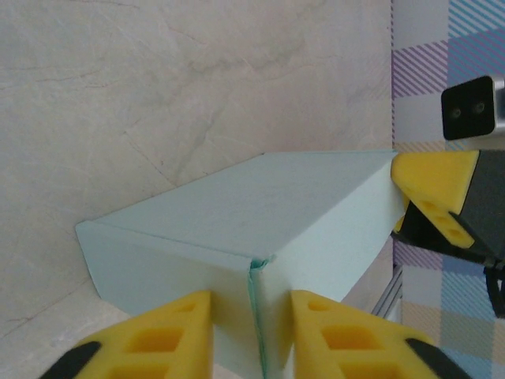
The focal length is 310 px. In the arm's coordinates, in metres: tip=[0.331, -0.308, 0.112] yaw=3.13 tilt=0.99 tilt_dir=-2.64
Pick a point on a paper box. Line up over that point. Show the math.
Paper box: pixel (276, 224)
Where the gripper would land: (250, 307)
Offset right in the image ~ 0.017 m
Offset up in the image ~ 0.023 m
Image right, in the arm's axes = (cos(yaw), sin(yaw)) = (cos(3.13), sin(3.13)) = (-1.000, 0.012)
Image up, in the arm's axes = (-sin(yaw), cos(yaw)) = (-0.012, -1.000)
Move = offset right * image right + offset up * image up = 0.017 * (-1.000, 0.012) + 0.023 * (-0.012, -1.000) = (-0.017, -0.023) m
New position = tip + move = (0.331, -0.308) + (-0.017, -0.023) = (0.314, -0.331) m
Length of the move = sqrt((-0.017)**2 + (-0.023)**2) = 0.029 m
Lined up to begin with (within 0.02 m)? 0.029 >= 0.02, so no
